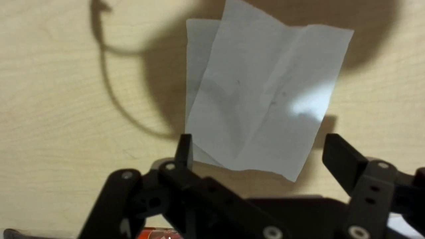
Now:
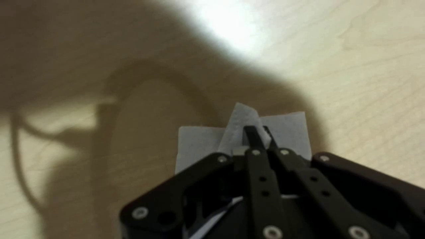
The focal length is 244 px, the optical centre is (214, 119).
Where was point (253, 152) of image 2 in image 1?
on the gripper
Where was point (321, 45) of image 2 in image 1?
out of view
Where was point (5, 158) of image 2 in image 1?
[84, 13]
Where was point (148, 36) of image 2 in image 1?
out of view
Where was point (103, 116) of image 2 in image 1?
out of view
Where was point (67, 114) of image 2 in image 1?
out of view
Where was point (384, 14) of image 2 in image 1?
out of view
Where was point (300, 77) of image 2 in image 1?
out of view
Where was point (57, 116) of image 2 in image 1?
out of view
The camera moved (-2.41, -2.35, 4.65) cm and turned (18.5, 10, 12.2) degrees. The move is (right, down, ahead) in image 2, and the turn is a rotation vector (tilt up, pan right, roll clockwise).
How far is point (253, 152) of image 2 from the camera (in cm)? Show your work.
In image 1: it moves with the camera, so can't triangulate
Depth by eye ≈ 12.8 cm
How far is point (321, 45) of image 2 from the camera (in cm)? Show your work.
In image 1: out of view, so can't triangulate
Depth by eye ≈ 17.9 cm
